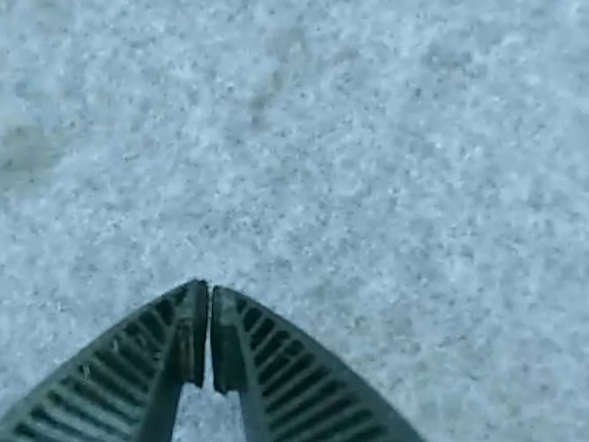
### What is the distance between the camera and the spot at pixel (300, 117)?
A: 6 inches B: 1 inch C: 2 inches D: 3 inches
A

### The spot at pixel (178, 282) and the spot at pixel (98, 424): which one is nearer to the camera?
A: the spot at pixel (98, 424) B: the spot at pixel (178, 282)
A

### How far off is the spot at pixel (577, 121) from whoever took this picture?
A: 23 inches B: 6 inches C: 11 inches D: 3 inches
B

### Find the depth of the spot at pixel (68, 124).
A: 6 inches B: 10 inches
A

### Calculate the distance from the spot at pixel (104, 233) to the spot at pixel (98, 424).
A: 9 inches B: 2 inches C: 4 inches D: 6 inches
B

